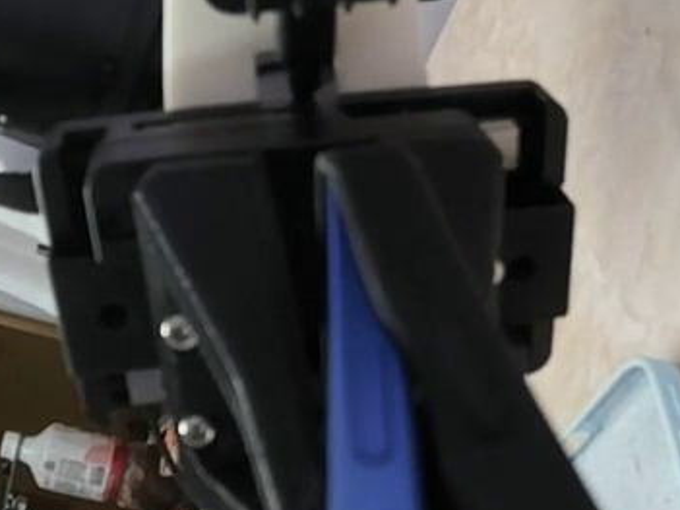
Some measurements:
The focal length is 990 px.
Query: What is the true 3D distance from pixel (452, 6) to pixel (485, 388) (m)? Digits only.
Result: 0.59
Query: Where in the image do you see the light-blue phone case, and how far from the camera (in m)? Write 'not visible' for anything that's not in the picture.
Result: (655, 479), 0.27 meters
